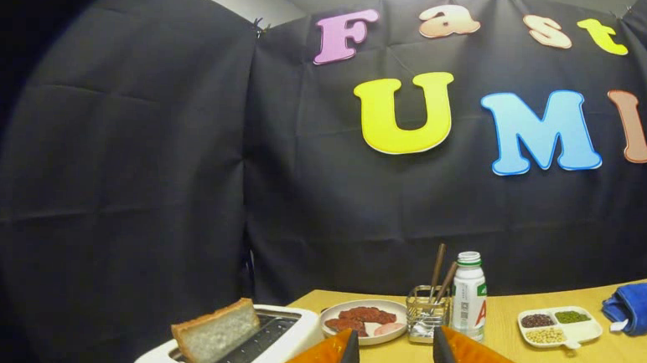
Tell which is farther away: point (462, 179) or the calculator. There isn't a calculator in this view.
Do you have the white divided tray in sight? yes
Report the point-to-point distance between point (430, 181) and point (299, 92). Looks like 60.3 cm.
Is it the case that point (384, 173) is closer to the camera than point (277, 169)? yes
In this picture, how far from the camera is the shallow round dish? Approximately 50.2 cm.
